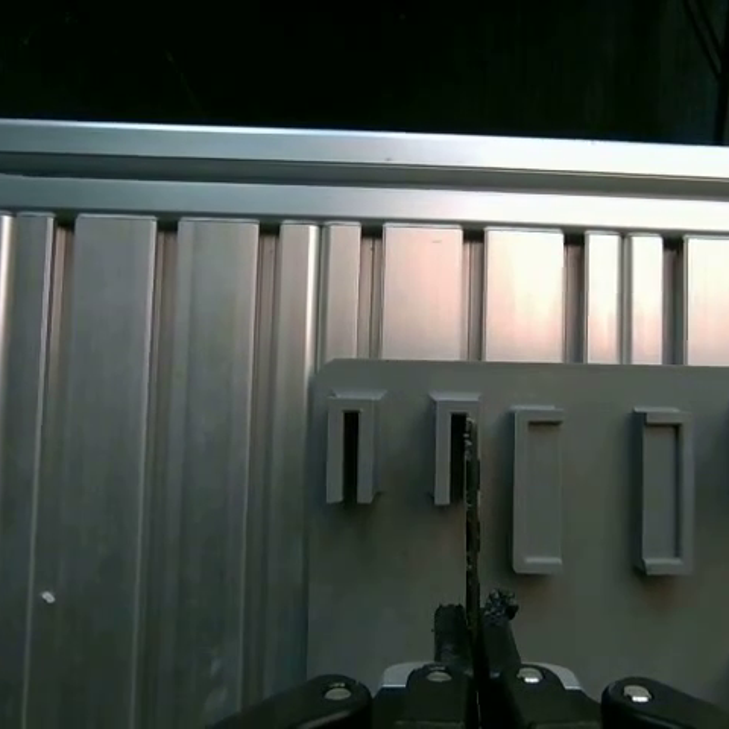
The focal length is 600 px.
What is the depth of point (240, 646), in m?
0.223
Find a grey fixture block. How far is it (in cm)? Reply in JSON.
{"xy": [664, 520], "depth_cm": 21.5}
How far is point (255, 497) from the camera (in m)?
0.225
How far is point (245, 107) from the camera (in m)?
1.052
